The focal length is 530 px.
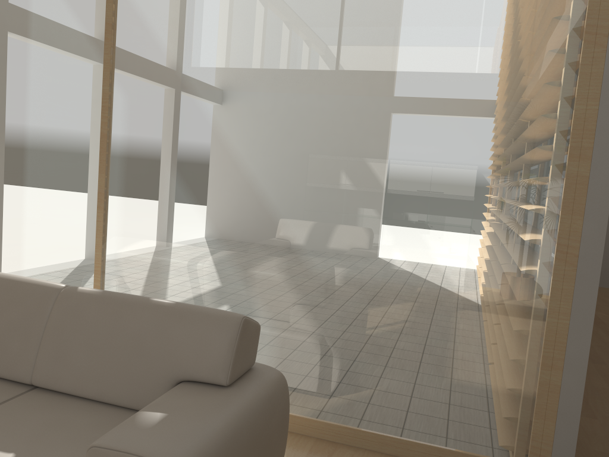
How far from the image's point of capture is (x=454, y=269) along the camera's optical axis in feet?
8.64

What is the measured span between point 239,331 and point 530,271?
4.65 ft

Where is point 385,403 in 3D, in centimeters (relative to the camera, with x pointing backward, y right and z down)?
(-278, 43, 92)

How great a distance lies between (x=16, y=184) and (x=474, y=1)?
2940 mm

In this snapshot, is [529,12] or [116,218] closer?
[529,12]

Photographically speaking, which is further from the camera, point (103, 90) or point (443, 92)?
point (103, 90)

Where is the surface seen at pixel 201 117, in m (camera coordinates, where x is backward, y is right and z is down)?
(-2.98, -0.58, -0.63)

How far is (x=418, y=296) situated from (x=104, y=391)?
1533 mm

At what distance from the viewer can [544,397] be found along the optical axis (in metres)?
2.55

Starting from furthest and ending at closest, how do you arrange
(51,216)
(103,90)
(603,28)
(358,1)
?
(51,216), (103,90), (358,1), (603,28)

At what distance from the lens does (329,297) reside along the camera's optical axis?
2.83m

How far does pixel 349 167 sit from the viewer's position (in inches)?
108

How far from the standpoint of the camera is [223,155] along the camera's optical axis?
2956mm

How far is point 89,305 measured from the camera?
2.29 m

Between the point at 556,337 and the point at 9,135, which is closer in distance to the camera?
the point at 556,337

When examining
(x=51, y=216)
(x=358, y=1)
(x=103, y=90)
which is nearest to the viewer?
(x=358, y=1)

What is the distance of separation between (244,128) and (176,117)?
1.41ft

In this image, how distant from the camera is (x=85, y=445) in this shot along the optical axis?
184cm

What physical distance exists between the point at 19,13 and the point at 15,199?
118 cm

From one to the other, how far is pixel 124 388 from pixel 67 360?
304 mm

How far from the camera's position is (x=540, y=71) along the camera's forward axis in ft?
8.05

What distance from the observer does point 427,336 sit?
270 centimetres

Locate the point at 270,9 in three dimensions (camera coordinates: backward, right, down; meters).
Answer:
(-2.82, -0.18, -1.17)
